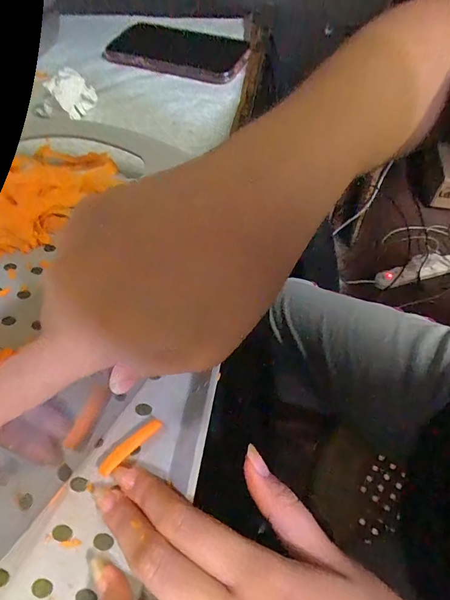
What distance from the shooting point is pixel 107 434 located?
206 mm

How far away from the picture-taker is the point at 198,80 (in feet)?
1.32

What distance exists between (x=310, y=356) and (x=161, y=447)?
0.36m

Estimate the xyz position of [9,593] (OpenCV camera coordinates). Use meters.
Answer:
(-0.094, 0.129, 0.167)

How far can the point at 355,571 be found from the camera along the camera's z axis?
161mm

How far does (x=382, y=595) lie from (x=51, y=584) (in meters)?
0.14

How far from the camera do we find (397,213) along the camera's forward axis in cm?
121.5

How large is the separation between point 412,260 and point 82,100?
1032 mm

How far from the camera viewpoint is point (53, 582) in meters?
0.17

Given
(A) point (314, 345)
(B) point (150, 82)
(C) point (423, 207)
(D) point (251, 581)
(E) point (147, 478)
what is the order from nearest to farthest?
(D) point (251, 581) < (E) point (147, 478) < (B) point (150, 82) < (A) point (314, 345) < (C) point (423, 207)

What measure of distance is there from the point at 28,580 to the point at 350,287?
1.11 meters

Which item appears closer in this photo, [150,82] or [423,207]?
[150,82]

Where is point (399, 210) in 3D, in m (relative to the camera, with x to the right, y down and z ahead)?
(0.551, -0.283, 1.205)

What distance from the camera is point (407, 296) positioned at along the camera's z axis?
3.799 ft

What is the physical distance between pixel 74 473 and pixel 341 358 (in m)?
0.38

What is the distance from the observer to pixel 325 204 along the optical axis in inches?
13.41

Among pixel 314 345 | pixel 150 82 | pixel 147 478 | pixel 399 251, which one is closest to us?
pixel 147 478

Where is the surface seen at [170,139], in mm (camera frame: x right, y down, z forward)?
(-52, -153, 362)

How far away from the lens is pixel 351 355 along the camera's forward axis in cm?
49.4

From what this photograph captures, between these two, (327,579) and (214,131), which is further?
(214,131)

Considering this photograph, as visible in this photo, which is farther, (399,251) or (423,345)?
(399,251)

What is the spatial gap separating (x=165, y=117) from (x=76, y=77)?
8.5 cm

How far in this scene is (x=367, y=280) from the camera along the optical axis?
45.54 inches
